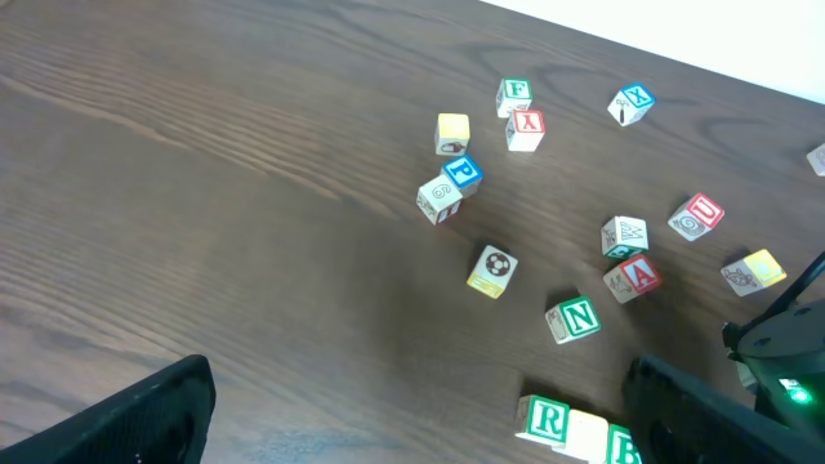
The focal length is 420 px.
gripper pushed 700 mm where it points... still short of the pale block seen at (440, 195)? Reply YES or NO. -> NO
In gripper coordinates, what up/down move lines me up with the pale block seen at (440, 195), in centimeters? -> The gripper should go 6.5 cm down.
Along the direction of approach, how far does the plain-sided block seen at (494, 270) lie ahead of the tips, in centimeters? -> About 23.4 cm along the axis.
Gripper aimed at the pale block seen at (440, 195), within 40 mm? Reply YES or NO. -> NO
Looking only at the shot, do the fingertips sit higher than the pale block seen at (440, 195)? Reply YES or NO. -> NO.
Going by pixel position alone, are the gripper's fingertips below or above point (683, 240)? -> In the image, the gripper's fingertips are below point (683, 240).
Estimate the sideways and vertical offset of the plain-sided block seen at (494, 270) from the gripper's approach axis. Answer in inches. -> It's 2.6 in right and 4.4 in down.
